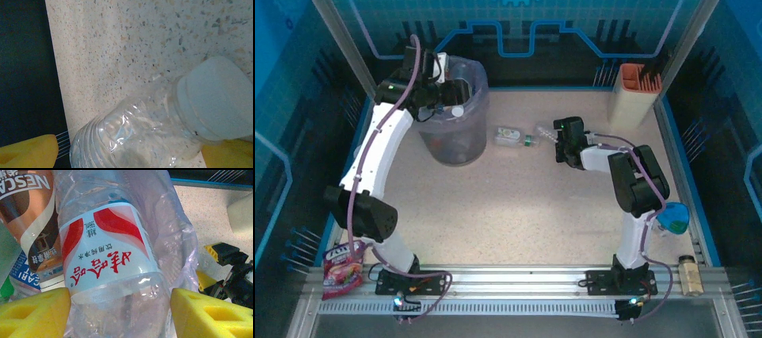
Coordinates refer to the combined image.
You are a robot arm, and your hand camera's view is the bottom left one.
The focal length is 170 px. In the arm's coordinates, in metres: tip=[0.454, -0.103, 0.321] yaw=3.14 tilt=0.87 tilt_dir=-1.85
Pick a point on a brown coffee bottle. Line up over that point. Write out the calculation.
Brown coffee bottle: pixel (20, 198)
Spot straight below the gripper: (119, 296)
Error right in the picture ≈ -0.070 m
Error up in the picture ≈ 0.069 m
Picture right, in the arm's axes = (cos(yaw), sin(yaw)) = (cos(3.14), sin(3.14)) = (-1.000, 0.002)
Picture up, in the arm's axes = (-sin(yaw), cos(yaw)) = (-0.002, -1.000)
Move = error right × picture right + error up × picture up = -0.070 × (-1.000, 0.002) + 0.069 × (-0.002, -1.000) = (0.070, -0.069) m
Target = tip + move = (0.454, -0.103) + (0.070, -0.069) = (0.524, -0.172) m
Length of the move = √(0.070² + (-0.069)²) = 0.098 m
Lined up already (within 0.02 m)? 0.098 ≥ 0.02, so no
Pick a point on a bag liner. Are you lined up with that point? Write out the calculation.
Bag liner: pixel (168, 220)
Spot straight below the gripper: (119, 296)
Error right in the picture ≈ 0.048 m
Error up in the picture ≈ 0.061 m
Picture right, in the arm's axes = (cos(yaw), sin(yaw)) = (cos(3.14), sin(3.14)) = (-1.000, 0.002)
Picture up, in the arm's axes = (-sin(yaw), cos(yaw)) = (-0.002, -1.000)
Move = error right × picture right + error up × picture up = 0.048 × (-1.000, 0.002) + 0.061 × (-0.002, -1.000) = (-0.048, -0.061) m
Target = tip + move = (0.454, -0.103) + (-0.048, -0.061) = (0.406, -0.164) m
Length of the move = √((-0.048)² + (-0.061)²) = 0.078 m
Lined up (within 0.02 m)? 0.078 ≥ 0.02, so no
